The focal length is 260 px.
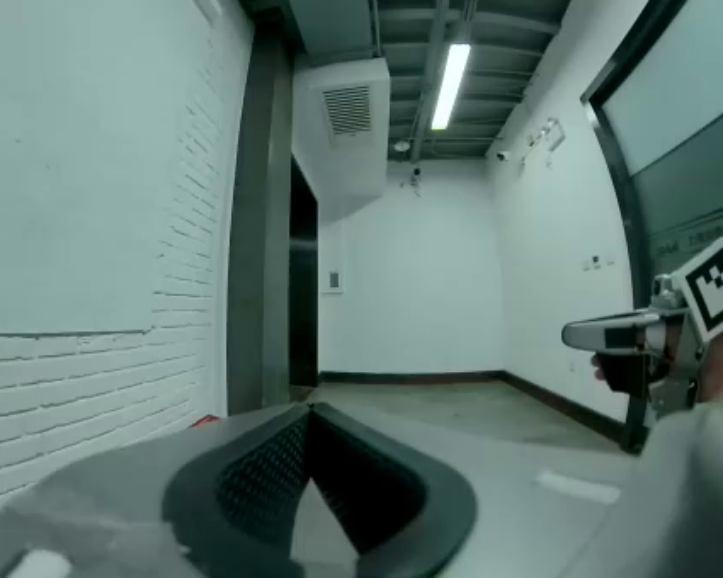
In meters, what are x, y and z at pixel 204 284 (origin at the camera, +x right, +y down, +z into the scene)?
(-0.689, -0.011, 1.000)

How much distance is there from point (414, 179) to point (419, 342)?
233.2 centimetres

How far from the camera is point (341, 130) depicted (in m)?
2.155

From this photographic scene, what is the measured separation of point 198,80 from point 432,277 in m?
3.367

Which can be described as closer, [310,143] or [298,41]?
[298,41]

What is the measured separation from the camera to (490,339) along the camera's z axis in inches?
139.91

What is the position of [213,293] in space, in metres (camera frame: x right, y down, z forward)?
(-0.688, 0.029, 1.072)

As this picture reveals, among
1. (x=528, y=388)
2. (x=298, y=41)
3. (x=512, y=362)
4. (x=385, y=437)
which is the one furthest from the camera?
(x=512, y=362)

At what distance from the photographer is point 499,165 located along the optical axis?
3.288 metres

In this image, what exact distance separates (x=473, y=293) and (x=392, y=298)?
45.04 inches

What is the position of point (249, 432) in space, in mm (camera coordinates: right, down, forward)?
(-38, 54, 82)

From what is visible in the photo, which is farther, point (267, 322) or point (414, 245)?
point (414, 245)

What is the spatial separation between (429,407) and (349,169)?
277.8 centimetres

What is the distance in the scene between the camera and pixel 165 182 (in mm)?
717

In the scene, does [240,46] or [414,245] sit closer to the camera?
[240,46]

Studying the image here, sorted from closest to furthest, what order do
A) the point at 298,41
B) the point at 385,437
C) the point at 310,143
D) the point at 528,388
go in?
the point at 385,437 < the point at 298,41 < the point at 310,143 < the point at 528,388

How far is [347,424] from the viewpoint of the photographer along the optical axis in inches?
3.74

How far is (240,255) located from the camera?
1.156 m

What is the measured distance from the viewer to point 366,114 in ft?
6.507

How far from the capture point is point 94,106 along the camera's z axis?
0.366 meters

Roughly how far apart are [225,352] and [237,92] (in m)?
1.527

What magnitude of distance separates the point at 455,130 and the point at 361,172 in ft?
4.776

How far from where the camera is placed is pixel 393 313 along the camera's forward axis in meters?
3.572
